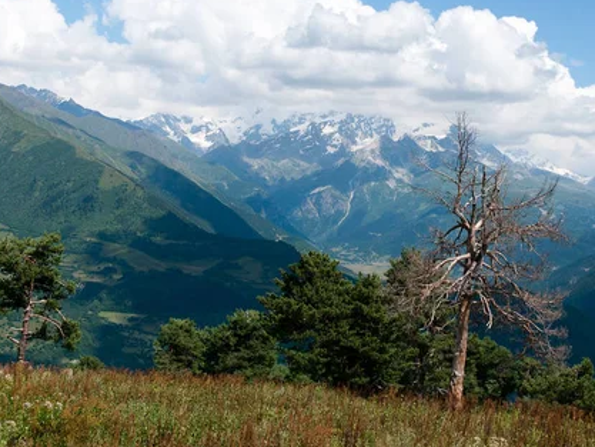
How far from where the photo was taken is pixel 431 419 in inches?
704

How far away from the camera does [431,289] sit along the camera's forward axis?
22385mm

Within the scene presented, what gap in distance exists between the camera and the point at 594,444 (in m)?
17.1

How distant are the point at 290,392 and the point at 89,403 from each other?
7784mm

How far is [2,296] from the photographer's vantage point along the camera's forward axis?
41.0 m

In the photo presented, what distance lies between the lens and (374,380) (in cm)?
4093

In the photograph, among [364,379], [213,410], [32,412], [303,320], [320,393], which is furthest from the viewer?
[303,320]

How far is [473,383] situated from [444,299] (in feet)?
189

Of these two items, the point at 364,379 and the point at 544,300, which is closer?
the point at 544,300

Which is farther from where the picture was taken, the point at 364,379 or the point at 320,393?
the point at 364,379

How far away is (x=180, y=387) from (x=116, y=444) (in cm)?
713

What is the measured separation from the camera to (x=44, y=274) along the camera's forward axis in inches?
1631

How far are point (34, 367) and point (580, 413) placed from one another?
17.8 m

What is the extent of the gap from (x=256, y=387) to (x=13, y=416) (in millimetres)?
8791

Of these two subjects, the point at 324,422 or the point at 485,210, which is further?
the point at 485,210

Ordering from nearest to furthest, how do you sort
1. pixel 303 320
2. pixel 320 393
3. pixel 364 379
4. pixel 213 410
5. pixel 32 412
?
1. pixel 32 412
2. pixel 213 410
3. pixel 320 393
4. pixel 364 379
5. pixel 303 320

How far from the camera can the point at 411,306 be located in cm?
2227

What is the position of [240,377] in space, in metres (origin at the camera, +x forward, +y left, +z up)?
(23.60, 2.17, -5.86)

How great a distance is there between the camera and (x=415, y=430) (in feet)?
53.8

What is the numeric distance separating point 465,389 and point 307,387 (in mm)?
60204

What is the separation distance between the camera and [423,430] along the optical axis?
53.4 ft

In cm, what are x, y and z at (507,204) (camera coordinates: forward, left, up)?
(2393, -812, 72)

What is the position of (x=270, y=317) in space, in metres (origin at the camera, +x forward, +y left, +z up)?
(58.28, 2.55, -8.86)
